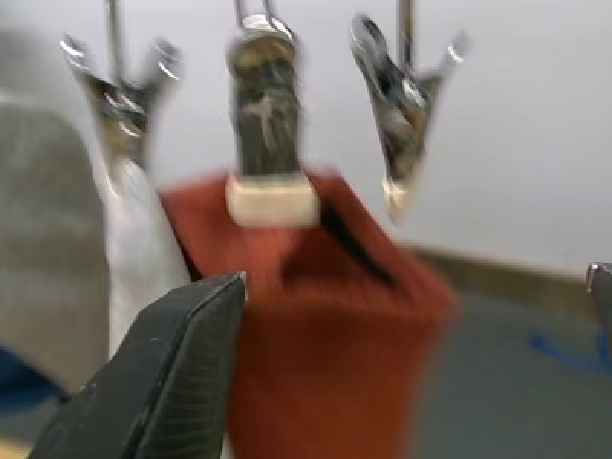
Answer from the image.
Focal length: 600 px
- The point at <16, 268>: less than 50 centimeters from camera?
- Yes
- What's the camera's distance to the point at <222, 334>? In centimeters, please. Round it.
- 9 centimeters
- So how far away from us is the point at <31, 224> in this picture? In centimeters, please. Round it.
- 27 centimeters
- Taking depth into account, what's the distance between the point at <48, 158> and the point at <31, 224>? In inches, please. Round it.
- 1 inch
